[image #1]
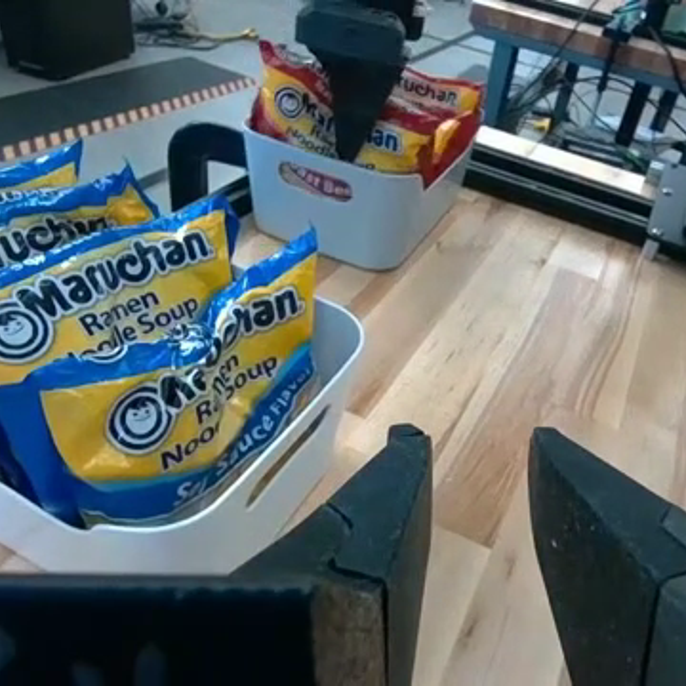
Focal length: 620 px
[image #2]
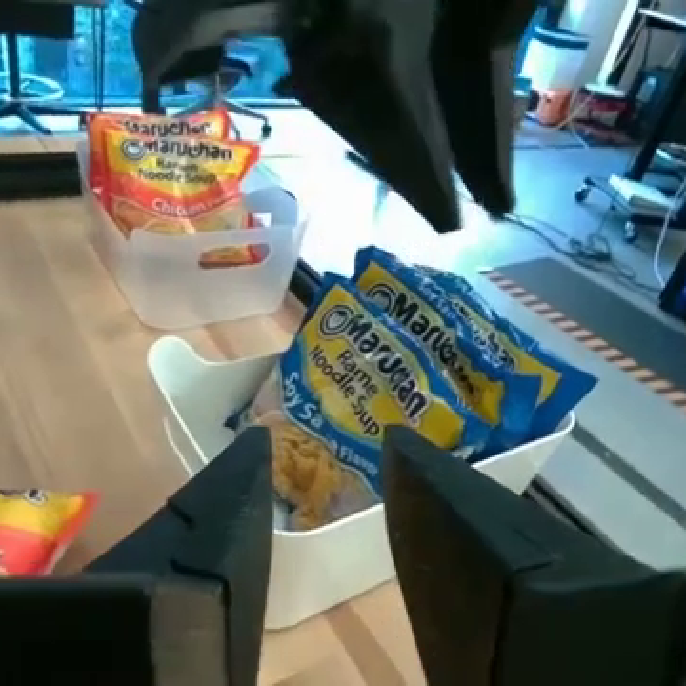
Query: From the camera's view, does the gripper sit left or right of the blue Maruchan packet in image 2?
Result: Left.
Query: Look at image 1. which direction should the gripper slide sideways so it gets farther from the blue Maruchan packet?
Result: Right.
